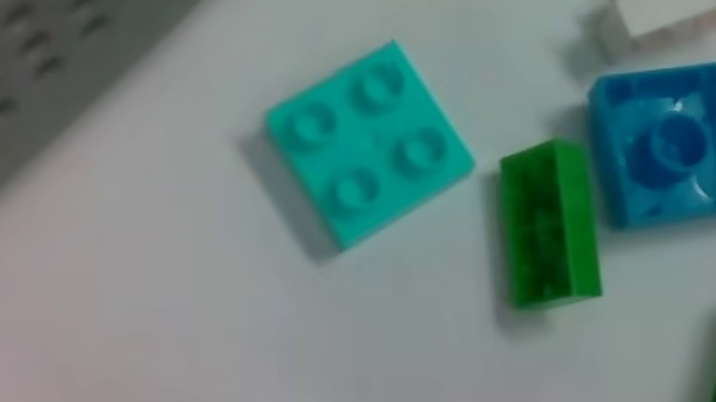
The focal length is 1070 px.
Prompt: How wide do my fingers need to spread to hold the blue block at pixel x=369, y=146?
Response: 0.031 metres

